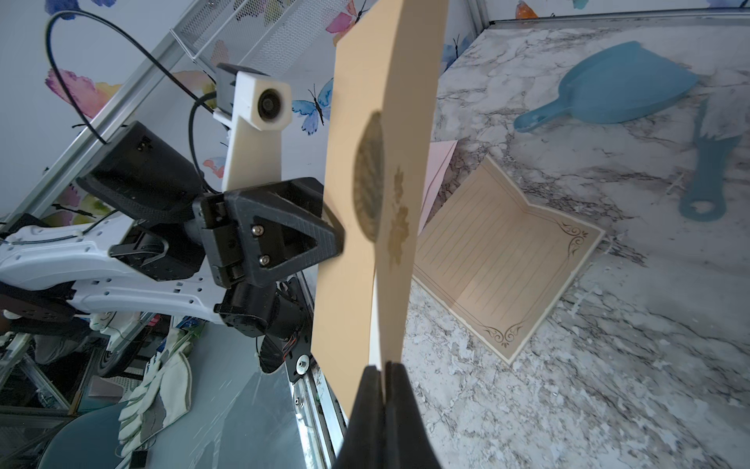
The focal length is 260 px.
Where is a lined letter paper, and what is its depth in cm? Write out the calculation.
Pixel: (499, 260)
Opposite edges: (454, 314), (534, 205)
Size in the image = √((534 - 454)² + (314 - 205)²) = 135 px
True size ≈ 18.3 cm
Distance from the camera = focal length · true size / size in the image = 260 · 18.3 / 135 = 35.2 cm
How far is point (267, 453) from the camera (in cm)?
41.0
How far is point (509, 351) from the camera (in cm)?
30.5
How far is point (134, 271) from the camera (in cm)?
30.1
